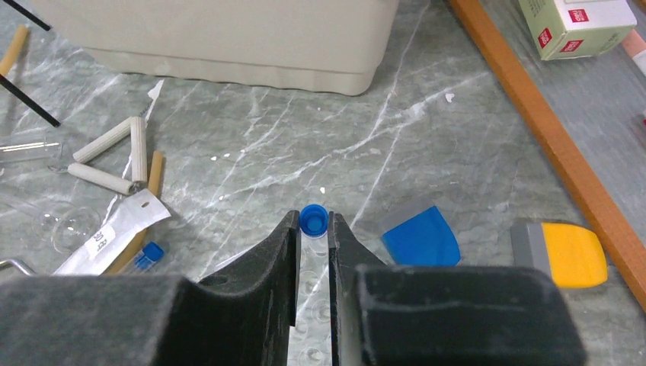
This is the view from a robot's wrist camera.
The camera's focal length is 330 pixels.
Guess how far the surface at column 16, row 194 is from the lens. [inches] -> It's roughly 10.2 in from the lens.
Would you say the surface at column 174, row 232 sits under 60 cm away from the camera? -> yes
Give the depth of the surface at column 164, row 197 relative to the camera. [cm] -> Somewhere near 25.8 cm.
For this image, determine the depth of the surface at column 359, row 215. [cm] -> 25.2 cm from the camera.
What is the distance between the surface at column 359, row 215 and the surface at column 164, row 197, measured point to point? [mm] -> Looks like 153 mm.
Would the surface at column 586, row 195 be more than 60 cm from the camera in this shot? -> no
